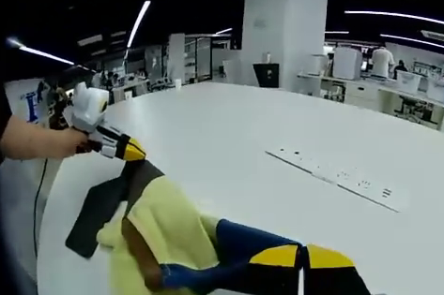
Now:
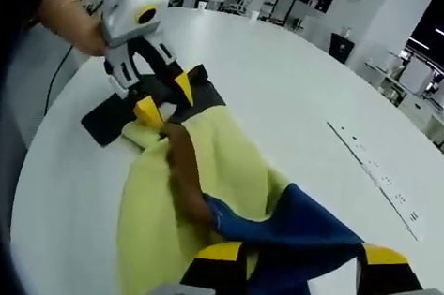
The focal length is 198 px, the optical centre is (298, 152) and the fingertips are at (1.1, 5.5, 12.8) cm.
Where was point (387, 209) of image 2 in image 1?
[352, 199]
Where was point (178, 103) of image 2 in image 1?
[127, 199]
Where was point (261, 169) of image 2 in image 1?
[196, 220]
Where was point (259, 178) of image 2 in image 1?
[198, 229]
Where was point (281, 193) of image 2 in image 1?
[215, 234]
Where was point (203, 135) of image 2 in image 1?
[144, 218]
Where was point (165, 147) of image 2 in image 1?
[125, 240]
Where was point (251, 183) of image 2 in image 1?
[194, 237]
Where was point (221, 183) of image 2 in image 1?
[172, 249]
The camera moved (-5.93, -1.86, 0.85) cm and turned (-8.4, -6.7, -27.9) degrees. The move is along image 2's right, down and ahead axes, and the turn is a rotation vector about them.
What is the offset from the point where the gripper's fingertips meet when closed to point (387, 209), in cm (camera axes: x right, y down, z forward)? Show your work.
Match in image 1: (352, 199)
Lens distortion: too large to triangulate
Depth ≈ 28.2 cm
Right of the camera ≈ 13.9 cm
Down from the camera ≈ 9.0 cm
From the fingertips = (right, down, depth) - fingertips = (13.9, 9.0, 28.2) - (1.1, 5.5, 12.8) = (12.8, 3.5, 15.4) cm
Is that point where the fingertips would close? no
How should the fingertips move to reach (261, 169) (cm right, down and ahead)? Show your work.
Match in image 1: (196, 220)
Lens distortion: too large to triangulate
Depth ≈ 17.6 cm
Right of the camera = (x - centre x) · depth / focal length = (261 - 298) · 17.6 / 198 = -3.3 cm
Down from the camera = (y - centre y) · depth / focal length = (169 - 152) · 17.6 / 198 = 1.5 cm
From the fingertips = (right, down, depth) - fingertips = (-3.3, 1.5, 17.6) - (1.1, 5.5, 12.8) = (-4.4, -4.0, 4.8) cm
Is that point where the fingertips would close? no
